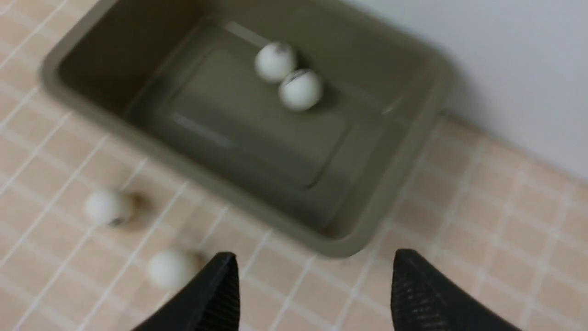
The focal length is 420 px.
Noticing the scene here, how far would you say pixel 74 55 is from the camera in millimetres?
353

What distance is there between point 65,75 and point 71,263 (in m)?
0.167

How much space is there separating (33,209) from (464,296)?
0.420m

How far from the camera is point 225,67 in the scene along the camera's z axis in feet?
1.479

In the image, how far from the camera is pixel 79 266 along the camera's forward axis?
38.0 centimetres

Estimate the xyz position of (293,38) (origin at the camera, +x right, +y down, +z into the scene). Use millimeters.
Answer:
(-10, -143, 445)

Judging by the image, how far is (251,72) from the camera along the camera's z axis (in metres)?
0.450

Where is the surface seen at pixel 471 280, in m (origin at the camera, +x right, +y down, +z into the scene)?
(0.156, 0.099, 0.387)

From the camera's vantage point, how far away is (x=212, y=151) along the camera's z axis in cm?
41.8

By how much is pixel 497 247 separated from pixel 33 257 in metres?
0.430

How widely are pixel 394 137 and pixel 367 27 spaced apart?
0.354 feet

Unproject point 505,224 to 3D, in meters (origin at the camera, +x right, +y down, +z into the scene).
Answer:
(0.196, 0.050, 0.406)

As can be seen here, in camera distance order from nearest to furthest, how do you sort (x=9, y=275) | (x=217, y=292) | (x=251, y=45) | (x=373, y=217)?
(x=217, y=292), (x=373, y=217), (x=9, y=275), (x=251, y=45)

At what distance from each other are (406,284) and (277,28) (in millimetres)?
392

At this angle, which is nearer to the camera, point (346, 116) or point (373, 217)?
point (373, 217)

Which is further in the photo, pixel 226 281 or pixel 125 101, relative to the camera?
pixel 125 101

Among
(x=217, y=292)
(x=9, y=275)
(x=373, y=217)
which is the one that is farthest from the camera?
(x=9, y=275)

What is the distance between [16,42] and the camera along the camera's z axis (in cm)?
45.1

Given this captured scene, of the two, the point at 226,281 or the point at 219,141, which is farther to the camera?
the point at 219,141

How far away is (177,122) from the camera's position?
0.427m

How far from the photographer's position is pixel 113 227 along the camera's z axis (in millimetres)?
391

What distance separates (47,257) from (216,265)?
0.352m

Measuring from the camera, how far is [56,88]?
1.102 ft
